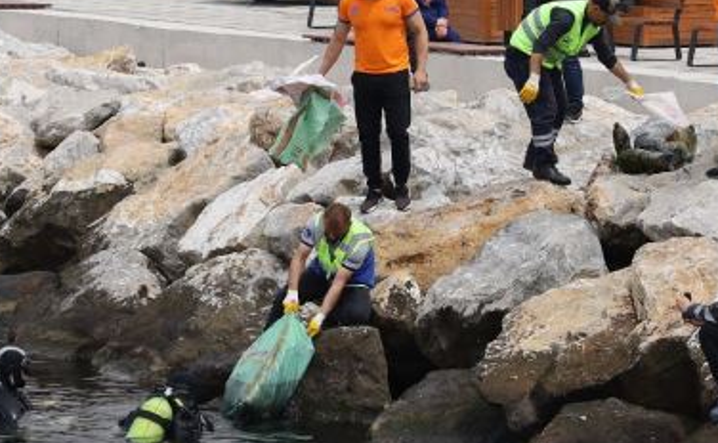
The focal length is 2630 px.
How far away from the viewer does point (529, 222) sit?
712 inches

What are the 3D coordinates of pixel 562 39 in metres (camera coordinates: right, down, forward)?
(1.41, -1.27, 18.25)

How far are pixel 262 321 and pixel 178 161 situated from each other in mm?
4018

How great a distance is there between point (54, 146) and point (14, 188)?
106cm

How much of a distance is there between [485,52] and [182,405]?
304 inches

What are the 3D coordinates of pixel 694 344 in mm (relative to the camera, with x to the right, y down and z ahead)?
(2009, 741, 15686)

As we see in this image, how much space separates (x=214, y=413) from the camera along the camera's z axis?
17800 mm

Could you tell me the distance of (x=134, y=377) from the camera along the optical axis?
62.5ft

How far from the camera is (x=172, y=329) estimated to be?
19.5 metres

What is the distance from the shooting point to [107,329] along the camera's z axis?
65.7ft

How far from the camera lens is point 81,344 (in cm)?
1998

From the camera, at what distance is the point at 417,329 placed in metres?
17.8

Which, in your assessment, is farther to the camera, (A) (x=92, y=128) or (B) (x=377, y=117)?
(A) (x=92, y=128)

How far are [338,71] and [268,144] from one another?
2.35 m

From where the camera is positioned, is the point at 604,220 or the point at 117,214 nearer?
the point at 604,220

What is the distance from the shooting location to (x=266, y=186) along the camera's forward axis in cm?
2056

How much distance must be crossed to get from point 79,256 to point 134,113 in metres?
2.59

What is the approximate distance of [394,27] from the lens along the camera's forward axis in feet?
60.4

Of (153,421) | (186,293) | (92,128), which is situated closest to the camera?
(153,421)

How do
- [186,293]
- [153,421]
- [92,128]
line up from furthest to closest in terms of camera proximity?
[92,128] → [186,293] → [153,421]

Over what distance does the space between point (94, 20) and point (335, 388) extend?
12291mm

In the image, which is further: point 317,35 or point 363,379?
point 317,35

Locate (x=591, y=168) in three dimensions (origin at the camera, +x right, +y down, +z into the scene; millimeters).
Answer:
(1733, -393, 19596)
